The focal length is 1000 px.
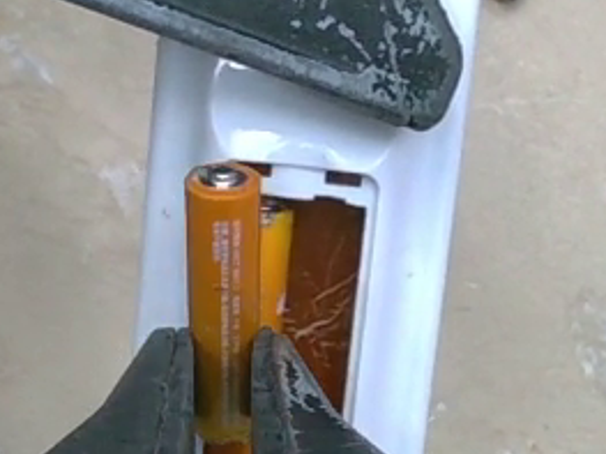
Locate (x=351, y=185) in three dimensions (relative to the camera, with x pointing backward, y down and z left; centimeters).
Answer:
(-15.0, -0.6, -0.7)

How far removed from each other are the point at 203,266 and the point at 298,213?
0.081ft

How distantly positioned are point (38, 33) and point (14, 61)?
13 millimetres

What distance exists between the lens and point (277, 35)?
0.137m

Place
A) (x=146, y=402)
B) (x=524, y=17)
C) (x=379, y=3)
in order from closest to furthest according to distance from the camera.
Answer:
(x=146, y=402)
(x=379, y=3)
(x=524, y=17)

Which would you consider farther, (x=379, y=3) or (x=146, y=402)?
(x=379, y=3)

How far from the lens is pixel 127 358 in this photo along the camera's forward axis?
0.314 metres

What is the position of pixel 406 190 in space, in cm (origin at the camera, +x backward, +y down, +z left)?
(-15.0, -0.6, -1.5)

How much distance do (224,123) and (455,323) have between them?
0.183 metres

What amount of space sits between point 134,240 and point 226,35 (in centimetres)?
20.0

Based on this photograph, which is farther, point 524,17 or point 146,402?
point 524,17

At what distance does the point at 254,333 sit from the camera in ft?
0.455

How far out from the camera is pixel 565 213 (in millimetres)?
328

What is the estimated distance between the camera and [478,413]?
30.7 cm

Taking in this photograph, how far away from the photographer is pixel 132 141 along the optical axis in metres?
0.338

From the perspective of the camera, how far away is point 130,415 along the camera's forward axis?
10.6cm

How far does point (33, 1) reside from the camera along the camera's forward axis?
35.7cm
